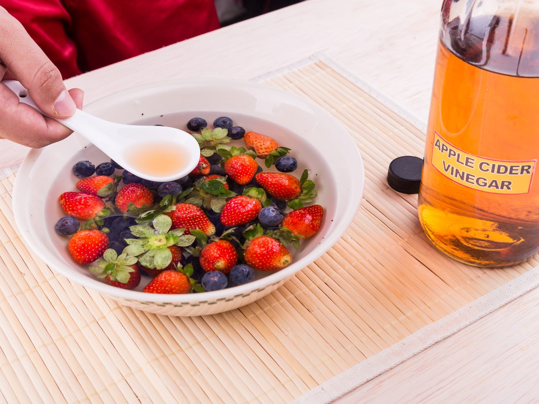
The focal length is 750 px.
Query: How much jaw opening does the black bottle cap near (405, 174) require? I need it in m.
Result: The black bottle cap near (405, 174): about 0.028m.
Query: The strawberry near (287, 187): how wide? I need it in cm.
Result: Looks like 2.1cm.
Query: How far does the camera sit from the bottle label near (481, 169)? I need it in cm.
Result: Around 45.2cm.
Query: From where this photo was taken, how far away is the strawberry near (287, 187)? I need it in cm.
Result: Estimated at 52.5cm.
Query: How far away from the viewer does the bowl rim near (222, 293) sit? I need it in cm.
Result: The depth is 43.5cm.
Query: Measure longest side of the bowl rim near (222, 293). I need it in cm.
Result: I make the bowl rim near (222, 293) about 21.7cm.
